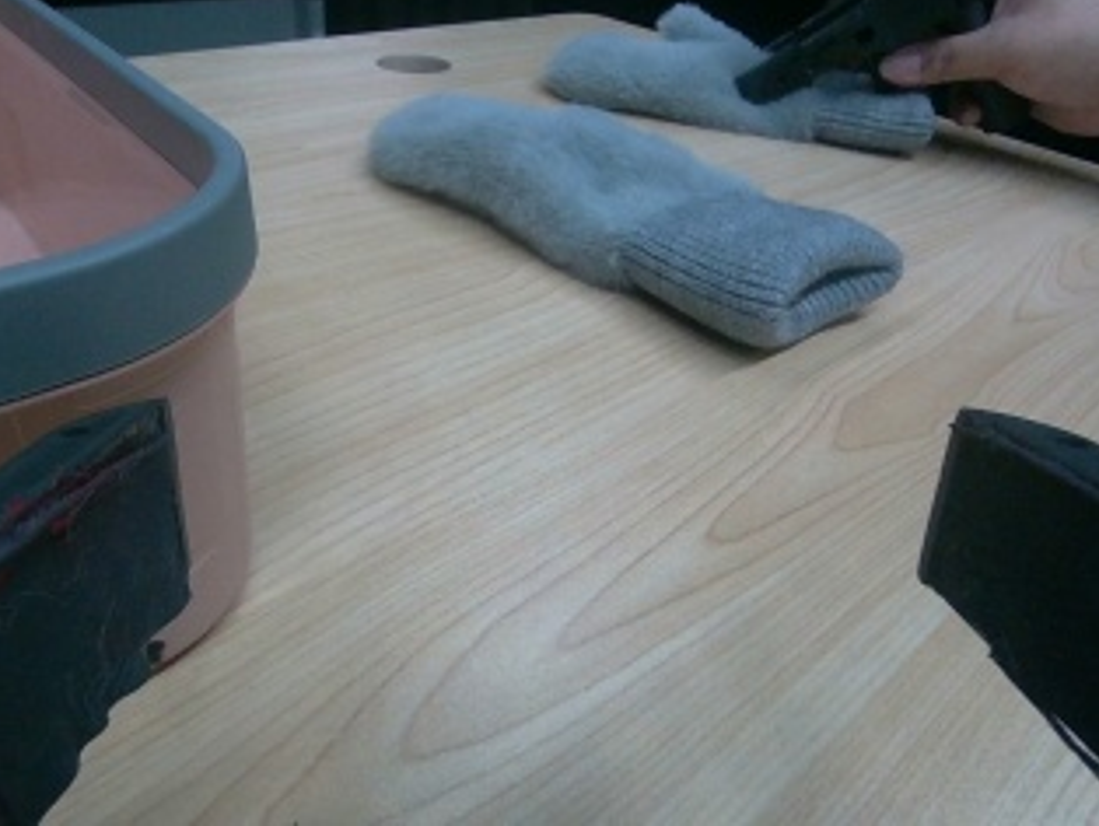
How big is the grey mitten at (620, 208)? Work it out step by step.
Actual size: about 20.8 cm
Opposite edges: (395, 112), (855, 308)
Size in the image = sqrt((855 - 395)^2 + (308 - 112)^2) = 500 px
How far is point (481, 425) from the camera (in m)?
0.21
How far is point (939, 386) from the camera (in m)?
0.24
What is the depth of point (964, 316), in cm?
28.5
